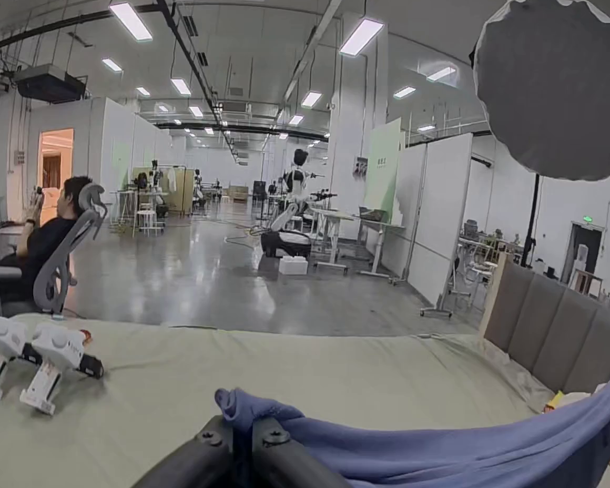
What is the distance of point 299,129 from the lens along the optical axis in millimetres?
7238

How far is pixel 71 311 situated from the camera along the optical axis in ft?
5.831

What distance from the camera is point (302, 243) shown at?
4.008 m

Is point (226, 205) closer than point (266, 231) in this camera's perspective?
No

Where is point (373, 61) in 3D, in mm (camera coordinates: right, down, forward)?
(1621, -3933, 5691)

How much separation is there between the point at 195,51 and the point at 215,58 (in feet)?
1.903

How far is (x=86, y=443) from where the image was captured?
364mm

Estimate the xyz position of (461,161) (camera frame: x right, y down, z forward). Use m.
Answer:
(1.539, -0.827, 2.653)

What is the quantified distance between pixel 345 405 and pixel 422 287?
9.447ft

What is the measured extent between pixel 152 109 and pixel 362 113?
5.021 m

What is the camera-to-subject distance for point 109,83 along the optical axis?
18.217ft

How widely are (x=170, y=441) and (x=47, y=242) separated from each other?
1.185m

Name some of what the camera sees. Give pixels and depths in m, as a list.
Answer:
- grey office chair (62, 266): 1.151 m
- person (46, 238): 1.035 m

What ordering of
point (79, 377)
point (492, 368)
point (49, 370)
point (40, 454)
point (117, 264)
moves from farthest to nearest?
point (117, 264), point (492, 368), point (79, 377), point (49, 370), point (40, 454)

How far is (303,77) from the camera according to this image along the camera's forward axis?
6623mm

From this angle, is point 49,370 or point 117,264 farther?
point 117,264

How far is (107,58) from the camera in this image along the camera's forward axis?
4.986 m

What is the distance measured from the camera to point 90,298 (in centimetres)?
206.2
